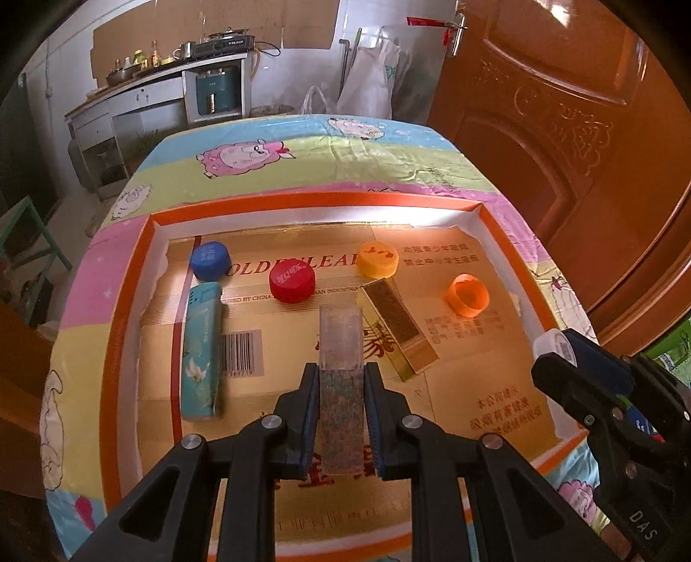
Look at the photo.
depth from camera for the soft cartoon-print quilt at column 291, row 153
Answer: about 294 millimeters
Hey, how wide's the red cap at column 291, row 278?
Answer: about 29 millimeters
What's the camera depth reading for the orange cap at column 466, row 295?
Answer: about 176 millimeters
